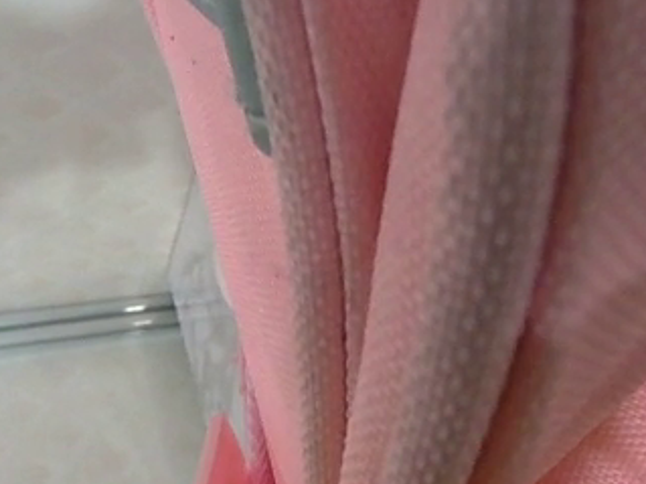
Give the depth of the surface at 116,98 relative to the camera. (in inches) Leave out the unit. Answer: 22.6
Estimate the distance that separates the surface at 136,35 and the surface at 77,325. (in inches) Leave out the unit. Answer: 14.7
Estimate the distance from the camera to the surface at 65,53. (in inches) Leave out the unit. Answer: 20.7
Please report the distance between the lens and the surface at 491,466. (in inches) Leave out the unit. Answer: 2.3
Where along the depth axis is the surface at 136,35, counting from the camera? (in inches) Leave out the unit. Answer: 20.9
